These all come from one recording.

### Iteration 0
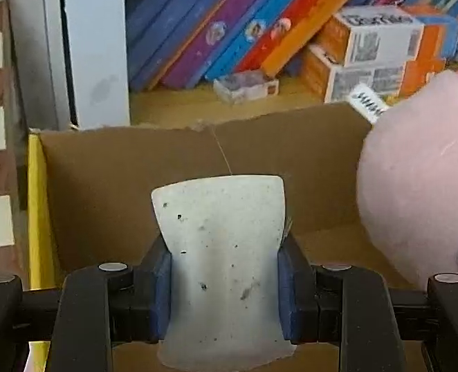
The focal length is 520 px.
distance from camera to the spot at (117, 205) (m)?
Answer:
Approximately 0.335 m.

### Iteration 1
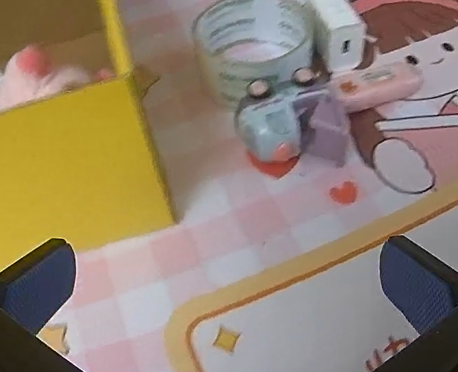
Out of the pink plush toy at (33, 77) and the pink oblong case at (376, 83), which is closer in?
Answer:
The pink plush toy.
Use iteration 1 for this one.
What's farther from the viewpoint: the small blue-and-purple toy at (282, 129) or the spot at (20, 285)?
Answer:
The small blue-and-purple toy at (282, 129).
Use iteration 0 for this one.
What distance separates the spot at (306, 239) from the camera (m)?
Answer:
Approximately 0.402 m.
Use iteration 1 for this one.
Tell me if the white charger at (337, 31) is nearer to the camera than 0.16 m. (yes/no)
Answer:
No.
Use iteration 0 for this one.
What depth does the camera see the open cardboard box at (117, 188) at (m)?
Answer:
Approximately 0.326 m.
